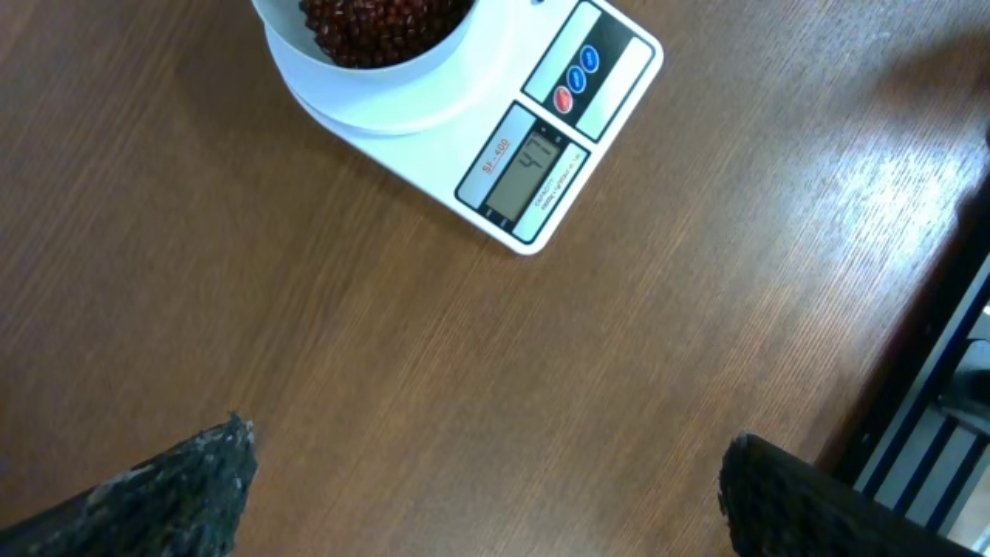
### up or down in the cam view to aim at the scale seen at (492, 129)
up

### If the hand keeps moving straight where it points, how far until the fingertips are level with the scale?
0.232 m

